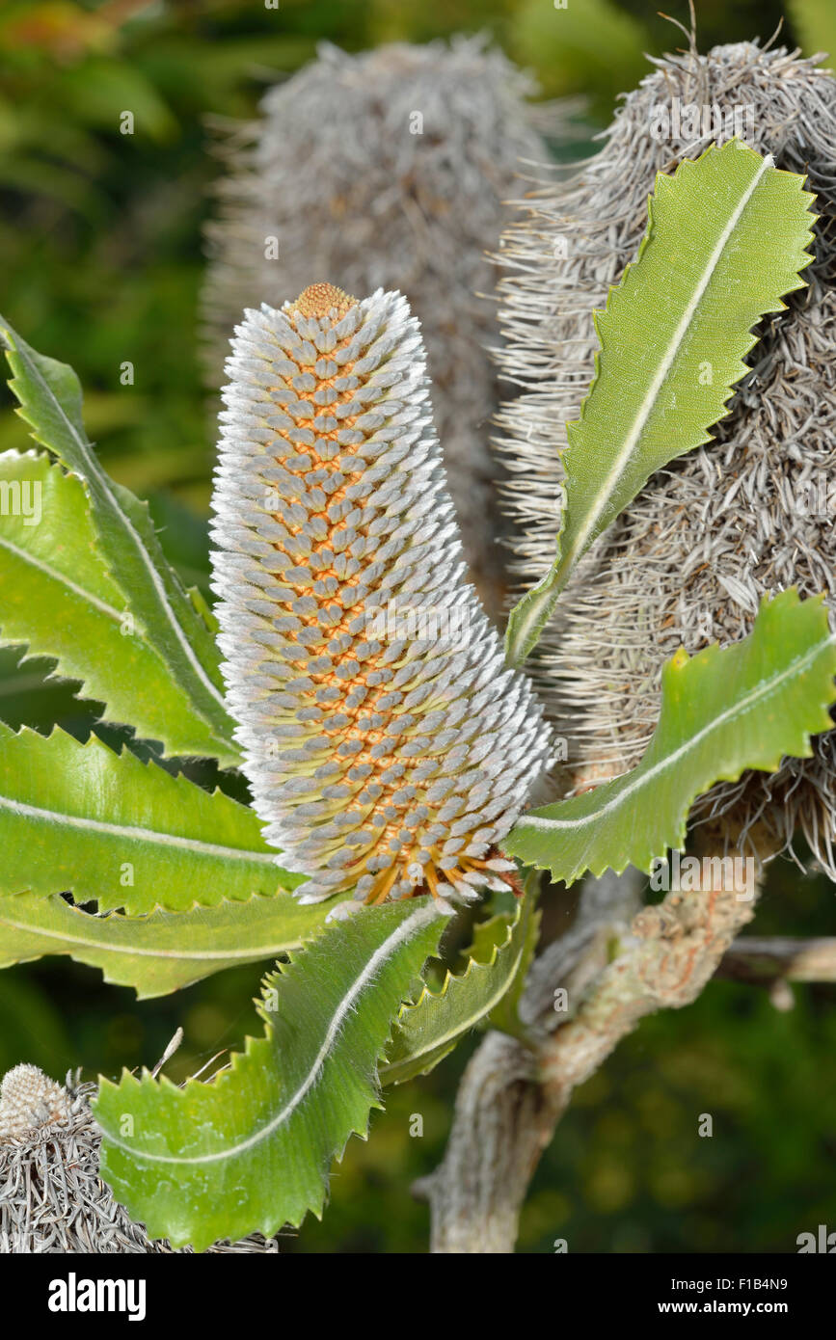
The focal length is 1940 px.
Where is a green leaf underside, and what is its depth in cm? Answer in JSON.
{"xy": [671, 344], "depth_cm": 34.0}
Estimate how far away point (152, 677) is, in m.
0.382
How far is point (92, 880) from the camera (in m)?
0.358
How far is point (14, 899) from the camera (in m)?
0.351
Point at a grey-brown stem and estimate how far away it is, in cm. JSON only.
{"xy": [568, 1045], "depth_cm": 45.3}
